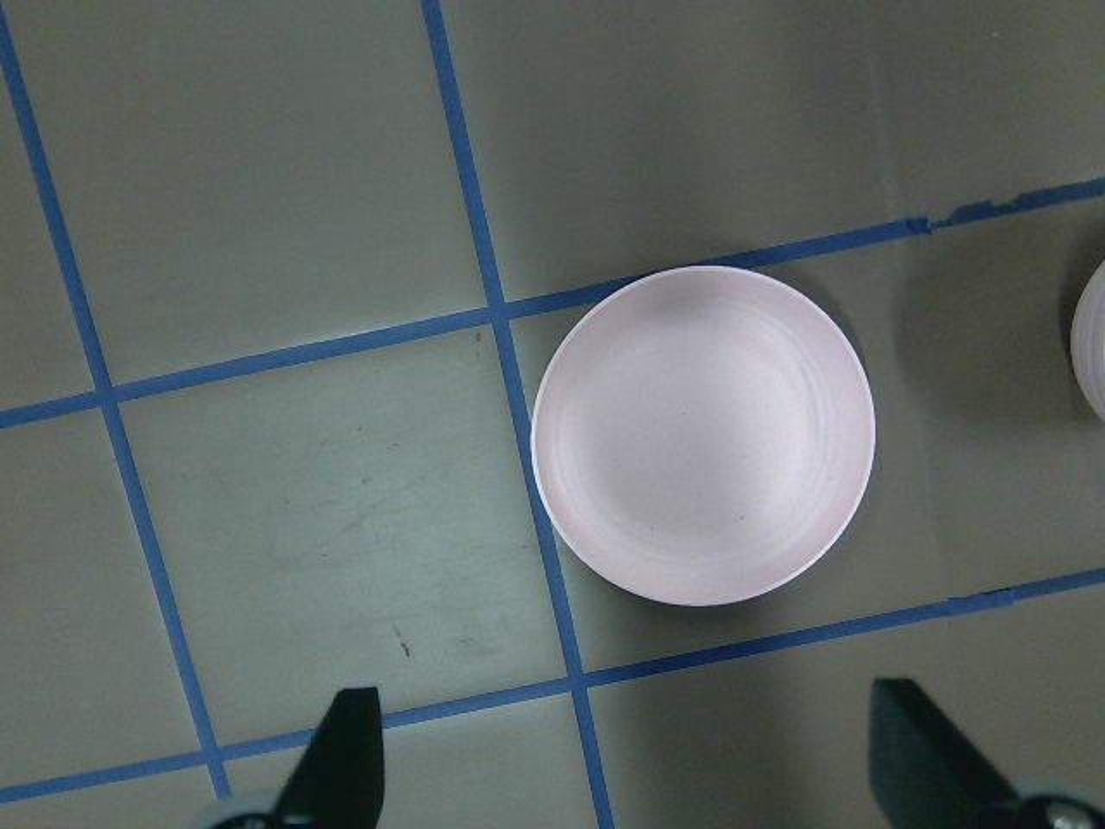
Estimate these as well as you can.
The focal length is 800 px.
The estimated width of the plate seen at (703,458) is 0.199 m.
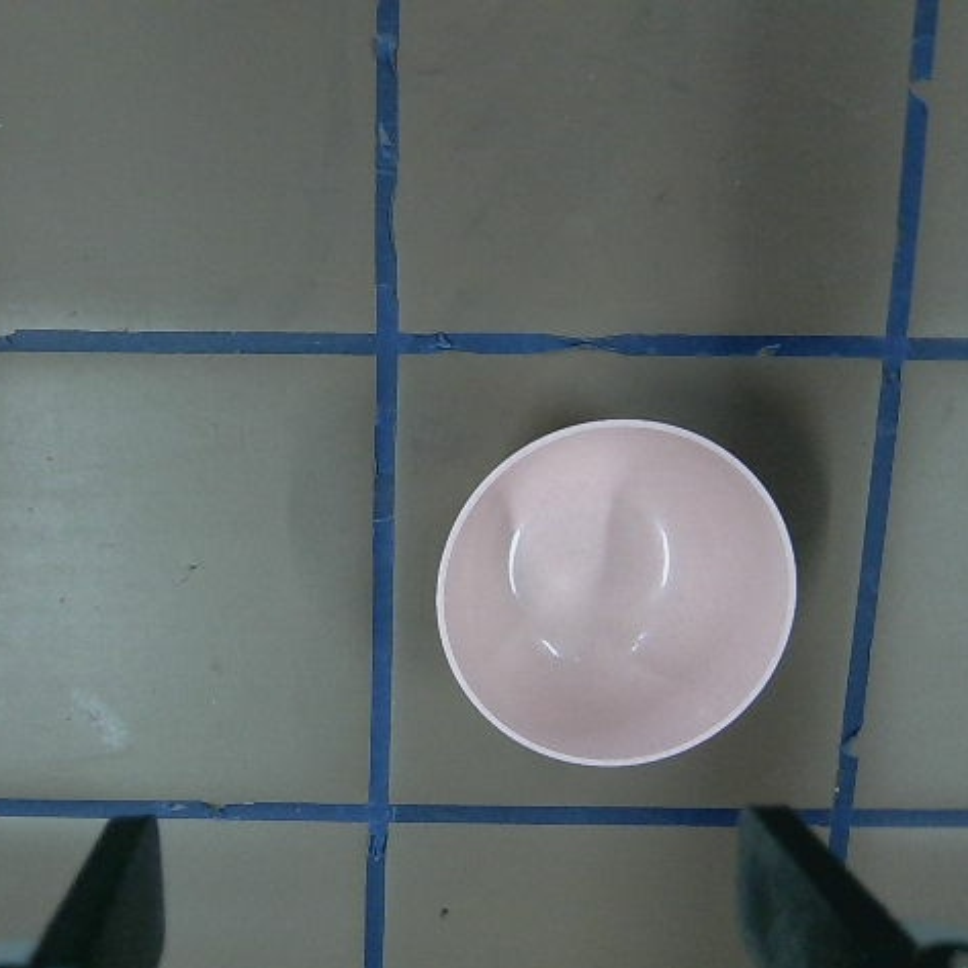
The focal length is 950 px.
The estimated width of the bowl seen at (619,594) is 0.150 m.
